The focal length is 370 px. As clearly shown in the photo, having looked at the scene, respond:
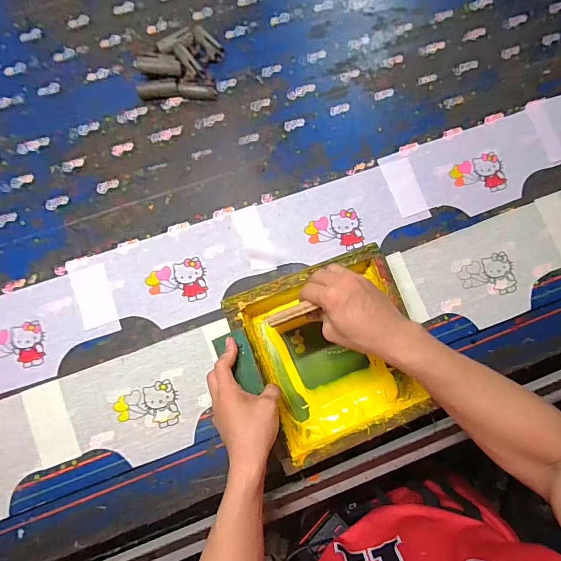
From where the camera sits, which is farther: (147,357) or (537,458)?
(147,357)

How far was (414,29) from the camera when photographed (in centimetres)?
65.6

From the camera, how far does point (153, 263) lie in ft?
1.915

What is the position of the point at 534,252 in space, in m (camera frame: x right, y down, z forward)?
(0.388, -0.040, 0.526)

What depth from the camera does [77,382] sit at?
21.45 inches

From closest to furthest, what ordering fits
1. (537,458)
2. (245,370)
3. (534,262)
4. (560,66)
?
(537,458), (245,370), (534,262), (560,66)

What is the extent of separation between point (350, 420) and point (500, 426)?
0.205m

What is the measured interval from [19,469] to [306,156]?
1.974 ft

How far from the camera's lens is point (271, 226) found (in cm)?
58.0

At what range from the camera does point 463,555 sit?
325 mm

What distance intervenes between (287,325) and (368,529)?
29.6 cm

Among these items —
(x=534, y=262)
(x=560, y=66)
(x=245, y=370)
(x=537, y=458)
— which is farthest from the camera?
(x=560, y=66)

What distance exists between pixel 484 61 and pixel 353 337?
540 mm

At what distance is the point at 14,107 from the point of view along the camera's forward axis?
0.688m

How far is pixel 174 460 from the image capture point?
0.503 m

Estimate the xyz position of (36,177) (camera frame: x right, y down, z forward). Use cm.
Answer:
(-35.4, -14.1, 64.7)

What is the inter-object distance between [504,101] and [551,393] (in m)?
0.465

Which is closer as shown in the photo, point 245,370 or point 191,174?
point 245,370

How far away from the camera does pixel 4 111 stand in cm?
68.6

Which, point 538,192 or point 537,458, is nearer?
point 537,458

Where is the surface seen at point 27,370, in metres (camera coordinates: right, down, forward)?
(-0.345, 0.134, 0.557)

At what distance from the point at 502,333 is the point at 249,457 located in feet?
1.301

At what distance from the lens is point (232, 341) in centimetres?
46.8
